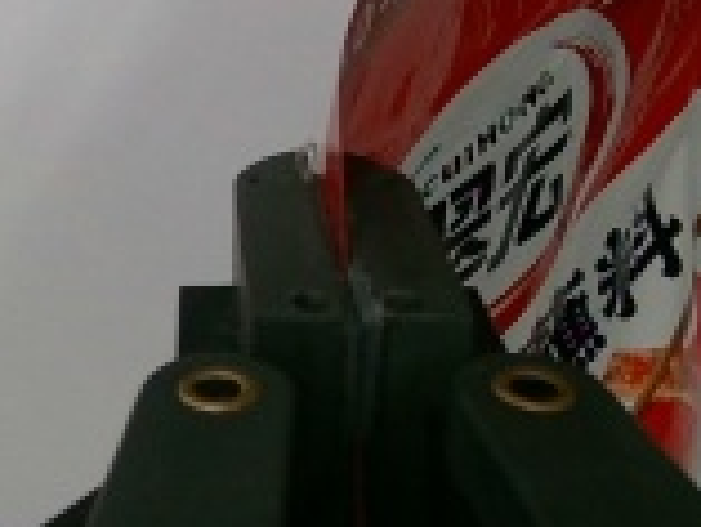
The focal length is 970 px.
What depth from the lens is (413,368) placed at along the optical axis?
8.3cm

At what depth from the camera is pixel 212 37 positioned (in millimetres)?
357

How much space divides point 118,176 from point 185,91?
41mm

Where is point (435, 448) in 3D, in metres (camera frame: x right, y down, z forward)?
(0.007, 0.015, 0.084)

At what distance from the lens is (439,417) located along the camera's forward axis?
0.084m

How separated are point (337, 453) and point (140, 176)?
268 mm

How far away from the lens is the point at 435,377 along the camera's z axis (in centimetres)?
8.4

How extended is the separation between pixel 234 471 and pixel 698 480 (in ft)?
0.813

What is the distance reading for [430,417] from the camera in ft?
0.275

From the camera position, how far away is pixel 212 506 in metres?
0.062

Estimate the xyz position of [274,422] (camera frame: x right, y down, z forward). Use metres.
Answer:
(-0.006, 0.011, 0.071)

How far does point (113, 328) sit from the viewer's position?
0.317m

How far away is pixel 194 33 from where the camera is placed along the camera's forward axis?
1.177ft

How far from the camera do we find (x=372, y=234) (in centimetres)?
9.6

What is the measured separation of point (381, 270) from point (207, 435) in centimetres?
2.7

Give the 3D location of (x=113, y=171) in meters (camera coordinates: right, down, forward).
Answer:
(-0.086, -0.033, 0.340)
